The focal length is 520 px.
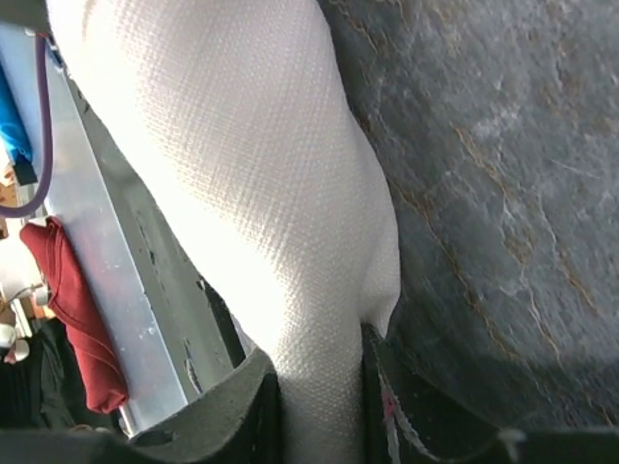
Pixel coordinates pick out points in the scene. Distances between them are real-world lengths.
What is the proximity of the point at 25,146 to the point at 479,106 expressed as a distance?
27.89 inches

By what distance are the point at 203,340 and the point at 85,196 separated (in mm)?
237

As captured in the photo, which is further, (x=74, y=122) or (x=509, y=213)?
(x=74, y=122)

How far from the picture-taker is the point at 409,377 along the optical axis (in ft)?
0.332

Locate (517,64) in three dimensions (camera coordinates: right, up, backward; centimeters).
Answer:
(3.6, 2.9, -8.9)

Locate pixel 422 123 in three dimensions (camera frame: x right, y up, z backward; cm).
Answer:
(2.4, 2.3, -11.2)

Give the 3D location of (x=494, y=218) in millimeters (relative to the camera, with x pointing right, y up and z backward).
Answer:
(37, 3, -102)

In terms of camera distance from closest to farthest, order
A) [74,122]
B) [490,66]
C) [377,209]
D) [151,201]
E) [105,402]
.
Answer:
1. [490,66]
2. [377,209]
3. [151,201]
4. [74,122]
5. [105,402]

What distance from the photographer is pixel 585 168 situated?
8.4cm

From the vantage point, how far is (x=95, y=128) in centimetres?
35.0

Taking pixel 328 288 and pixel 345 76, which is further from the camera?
pixel 345 76

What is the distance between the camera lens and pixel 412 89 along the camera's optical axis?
112mm

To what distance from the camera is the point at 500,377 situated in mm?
111

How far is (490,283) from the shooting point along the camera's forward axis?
10.7cm

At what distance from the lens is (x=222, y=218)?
0.100 m

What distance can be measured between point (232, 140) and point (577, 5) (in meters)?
0.060

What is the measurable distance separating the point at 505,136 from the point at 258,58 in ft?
0.157

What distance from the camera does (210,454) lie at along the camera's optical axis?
2.35 inches

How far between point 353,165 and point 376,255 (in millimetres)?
23

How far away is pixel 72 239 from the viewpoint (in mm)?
626

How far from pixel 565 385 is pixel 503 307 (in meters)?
0.019

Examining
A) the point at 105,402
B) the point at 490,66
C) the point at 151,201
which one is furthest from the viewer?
the point at 105,402

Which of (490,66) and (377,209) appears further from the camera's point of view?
(377,209)
